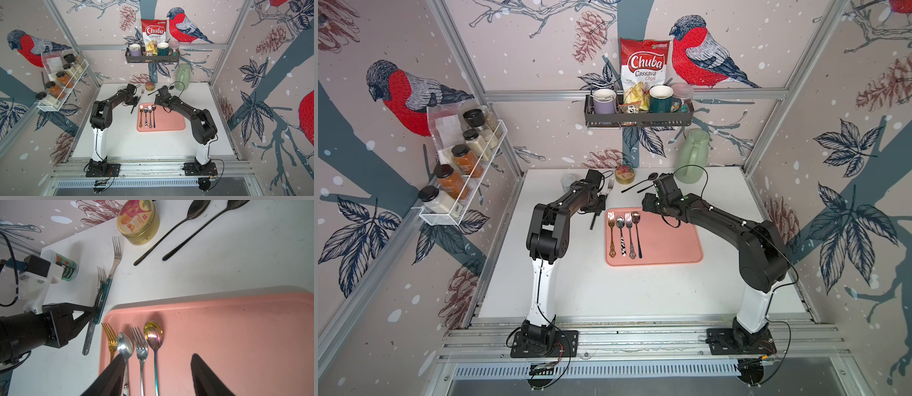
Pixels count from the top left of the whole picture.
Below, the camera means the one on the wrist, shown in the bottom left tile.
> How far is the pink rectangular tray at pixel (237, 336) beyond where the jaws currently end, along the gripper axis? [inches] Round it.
approx. 3 inches
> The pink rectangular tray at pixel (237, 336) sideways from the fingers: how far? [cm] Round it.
13 centimetres to the right
